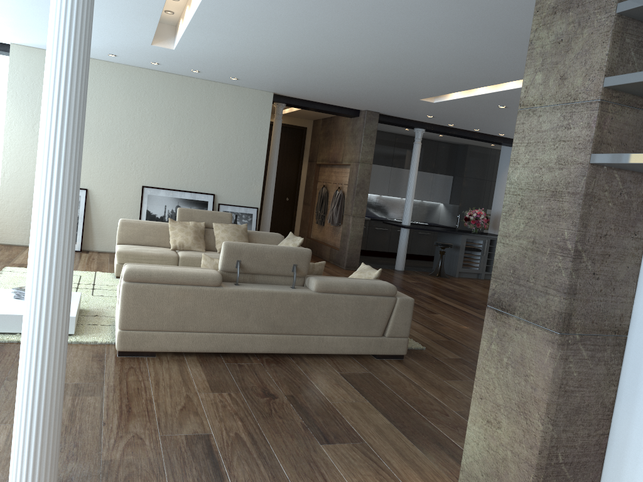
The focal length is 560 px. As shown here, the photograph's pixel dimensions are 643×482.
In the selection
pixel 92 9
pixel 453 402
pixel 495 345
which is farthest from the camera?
pixel 453 402

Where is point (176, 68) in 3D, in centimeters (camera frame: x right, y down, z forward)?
(-222, -264, 853)

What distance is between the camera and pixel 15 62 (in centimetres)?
823

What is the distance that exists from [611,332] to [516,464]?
0.74 meters

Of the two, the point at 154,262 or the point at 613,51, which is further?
the point at 154,262

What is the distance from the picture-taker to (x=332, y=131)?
38.6 feet

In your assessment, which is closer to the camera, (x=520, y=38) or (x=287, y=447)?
(x=287, y=447)

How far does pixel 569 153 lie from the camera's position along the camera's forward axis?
2.44 m

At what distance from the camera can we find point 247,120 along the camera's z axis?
9525 millimetres

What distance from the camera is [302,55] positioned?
6.57 m

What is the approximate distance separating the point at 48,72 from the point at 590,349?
2.57 m

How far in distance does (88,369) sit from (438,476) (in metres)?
2.50

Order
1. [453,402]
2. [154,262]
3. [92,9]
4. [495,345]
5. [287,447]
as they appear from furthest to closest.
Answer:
[154,262]
[453,402]
[287,447]
[495,345]
[92,9]

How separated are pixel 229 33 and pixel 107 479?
4.75 meters

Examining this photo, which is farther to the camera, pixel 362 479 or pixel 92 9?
pixel 362 479

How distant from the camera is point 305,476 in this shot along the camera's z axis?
2901mm

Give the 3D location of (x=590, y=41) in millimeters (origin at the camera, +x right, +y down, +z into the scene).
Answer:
(1154, -858, 2388)

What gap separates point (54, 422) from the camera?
238cm

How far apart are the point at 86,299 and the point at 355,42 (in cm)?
385

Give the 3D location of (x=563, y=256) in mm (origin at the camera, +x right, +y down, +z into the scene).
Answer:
(1054, 67, 2425)

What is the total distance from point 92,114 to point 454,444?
7.52 meters

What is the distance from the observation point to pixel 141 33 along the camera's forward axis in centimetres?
651

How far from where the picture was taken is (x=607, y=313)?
98.2 inches
